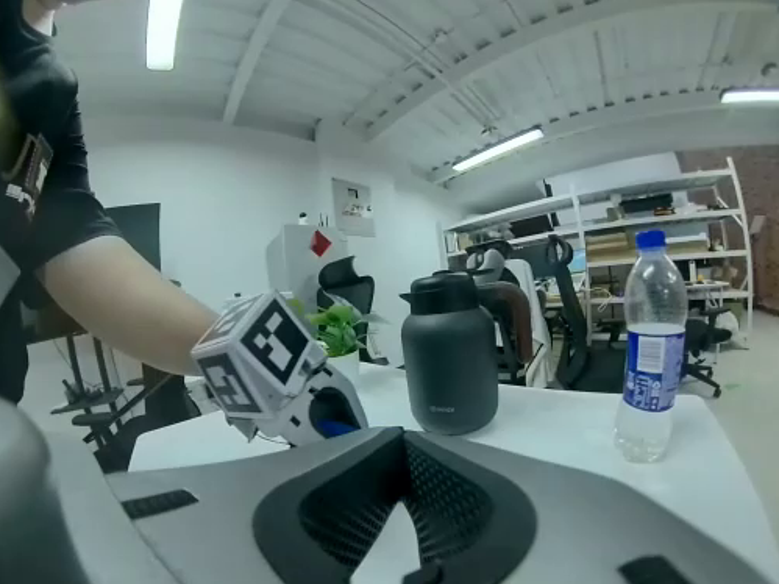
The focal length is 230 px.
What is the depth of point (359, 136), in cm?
232.7
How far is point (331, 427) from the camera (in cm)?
23.0
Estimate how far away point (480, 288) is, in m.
0.309
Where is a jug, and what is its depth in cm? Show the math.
Location: (448, 353)
Endpoints: (405, 358), (495, 349)
Size in the image = √((495 - 405)² + (358 - 349)²) = 90 px
Actual size ≈ 11.9 cm
Depth = focal length × actual size / size in the image = 230 × 11.9 / 90 = 30.4 cm
